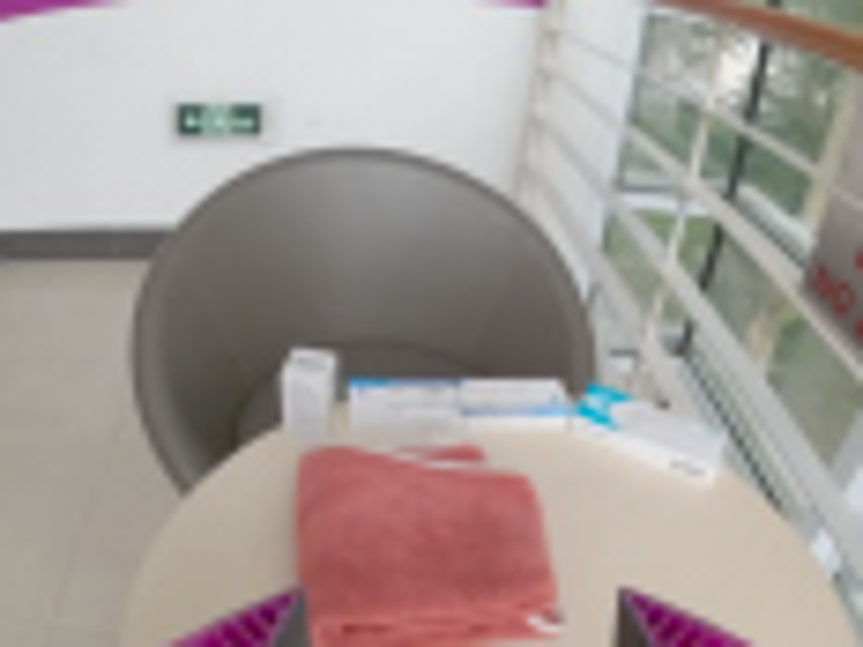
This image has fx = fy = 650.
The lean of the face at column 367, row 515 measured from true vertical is 88 deg.
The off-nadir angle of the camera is 58 deg.
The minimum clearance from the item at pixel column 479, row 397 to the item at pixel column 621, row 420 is 0.6 inches.
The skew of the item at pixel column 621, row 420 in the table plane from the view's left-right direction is 29 deg.
